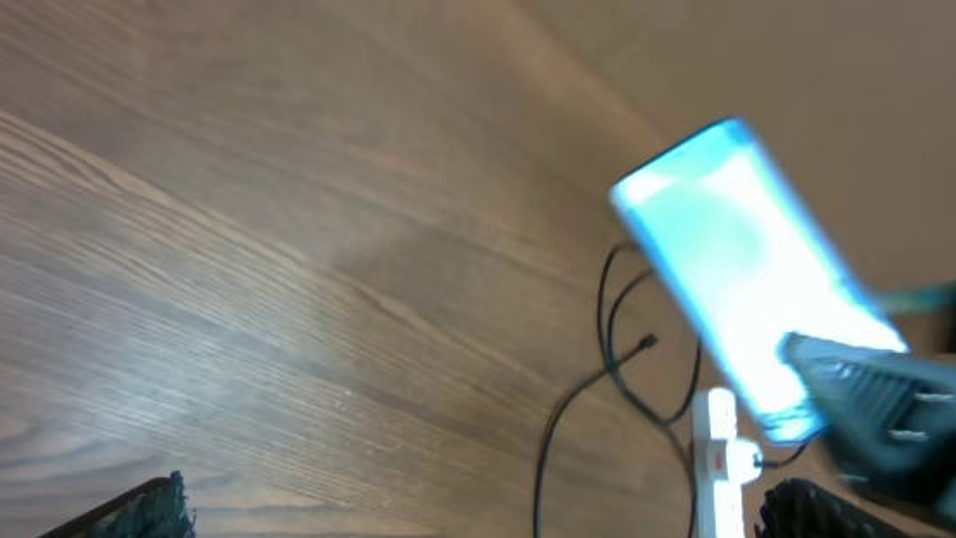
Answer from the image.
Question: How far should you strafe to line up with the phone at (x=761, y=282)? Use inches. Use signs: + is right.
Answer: 6.0

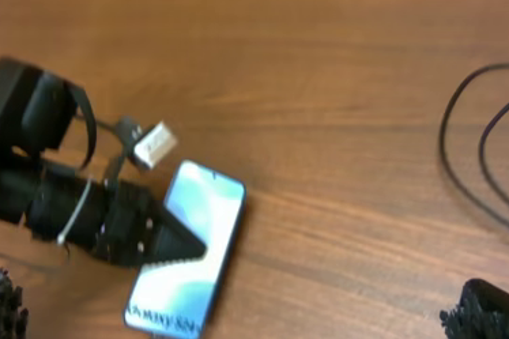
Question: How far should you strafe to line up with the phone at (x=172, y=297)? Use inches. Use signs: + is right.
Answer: -2.8

